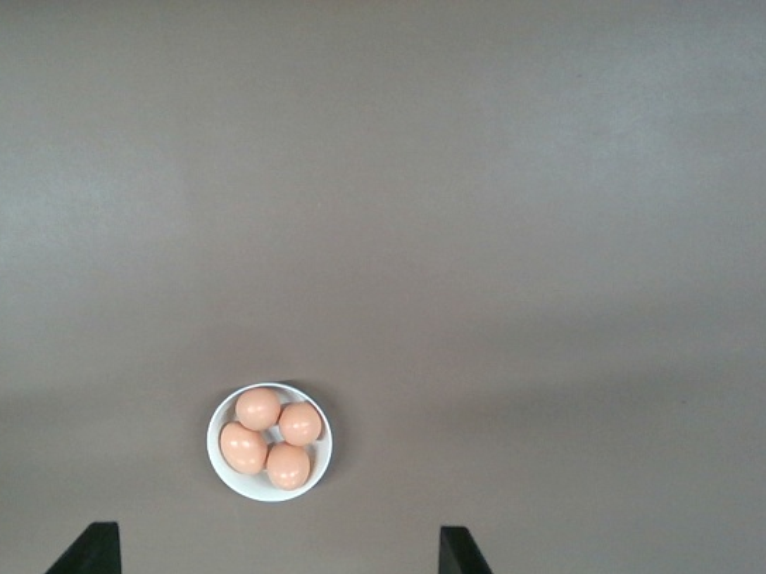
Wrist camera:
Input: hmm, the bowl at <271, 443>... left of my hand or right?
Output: left
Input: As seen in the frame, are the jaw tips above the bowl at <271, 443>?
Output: no
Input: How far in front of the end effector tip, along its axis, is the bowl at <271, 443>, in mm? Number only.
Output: 367
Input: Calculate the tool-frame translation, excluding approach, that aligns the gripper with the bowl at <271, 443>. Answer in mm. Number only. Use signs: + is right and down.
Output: (-34, 86)
